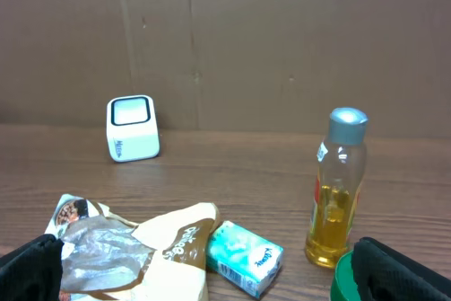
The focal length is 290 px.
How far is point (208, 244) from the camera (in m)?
0.31
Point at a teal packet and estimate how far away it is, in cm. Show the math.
Position in the image: (244, 256)
Endpoints: (229, 280), (255, 235)
Size in the image = √((255 − 229)² + (280 − 235)²) = 52 px
Physical size ≈ 5.3 cm
Distance = focal length × physical size ÷ size in the image = 290 × 5.3 ÷ 52 = 29.6 cm
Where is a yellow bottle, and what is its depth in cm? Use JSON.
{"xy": [341, 155], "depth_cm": 26.0}
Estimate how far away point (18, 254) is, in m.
0.08
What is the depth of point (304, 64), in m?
0.55
